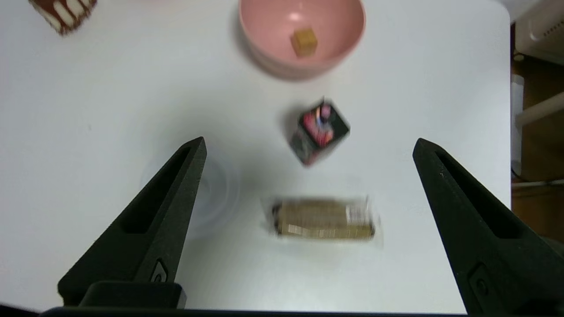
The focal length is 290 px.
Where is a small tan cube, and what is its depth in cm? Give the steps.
Position in the image: (304, 40)
Opposite edges: (301, 29), (307, 56)
Span in the image = √((307 - 301)² + (56 - 29)²) = 28 px
Physical span ≈ 3.8 cm
Depth = focal length × physical span / span in the image = 290 × 3.8 / 28 = 39.4 cm
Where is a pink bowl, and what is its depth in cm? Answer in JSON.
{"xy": [271, 18], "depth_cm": 38.9}
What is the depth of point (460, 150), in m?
0.39
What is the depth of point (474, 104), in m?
0.41
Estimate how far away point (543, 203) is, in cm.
123.5
